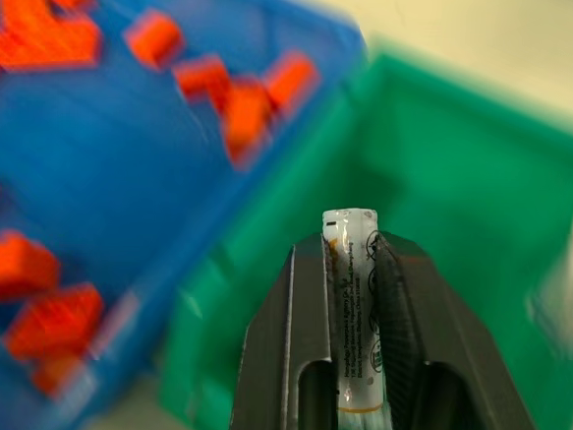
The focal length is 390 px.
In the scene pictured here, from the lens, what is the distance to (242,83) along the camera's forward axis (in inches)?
9.70

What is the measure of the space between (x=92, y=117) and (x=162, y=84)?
0.162ft

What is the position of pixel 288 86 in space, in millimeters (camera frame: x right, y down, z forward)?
(1, -76, 230)

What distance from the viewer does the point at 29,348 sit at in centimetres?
16.7

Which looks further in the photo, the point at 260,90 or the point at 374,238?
the point at 260,90

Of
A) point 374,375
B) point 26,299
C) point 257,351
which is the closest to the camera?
point 257,351

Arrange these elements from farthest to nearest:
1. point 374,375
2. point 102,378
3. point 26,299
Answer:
1. point 26,299
2. point 102,378
3. point 374,375

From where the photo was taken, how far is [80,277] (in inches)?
7.88

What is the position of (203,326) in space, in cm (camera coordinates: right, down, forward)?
(-2.7, 3.7, 12.8)

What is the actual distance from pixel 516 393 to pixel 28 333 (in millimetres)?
190

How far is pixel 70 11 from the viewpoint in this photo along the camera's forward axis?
11.05 inches

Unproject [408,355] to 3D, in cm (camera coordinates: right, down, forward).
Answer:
(1.9, 2.2, 6.0)

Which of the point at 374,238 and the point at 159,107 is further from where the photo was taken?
the point at 159,107

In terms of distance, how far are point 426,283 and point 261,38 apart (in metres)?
0.234

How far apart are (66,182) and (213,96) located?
0.335 ft

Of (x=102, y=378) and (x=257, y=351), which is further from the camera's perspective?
(x=102, y=378)

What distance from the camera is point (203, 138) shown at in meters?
0.237

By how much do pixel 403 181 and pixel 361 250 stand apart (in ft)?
0.409

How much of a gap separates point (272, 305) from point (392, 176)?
15.2 cm

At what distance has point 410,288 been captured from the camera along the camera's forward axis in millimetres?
66

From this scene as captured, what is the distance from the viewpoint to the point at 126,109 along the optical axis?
0.824ft

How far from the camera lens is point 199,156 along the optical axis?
232 mm

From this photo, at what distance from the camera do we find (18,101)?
0.256m
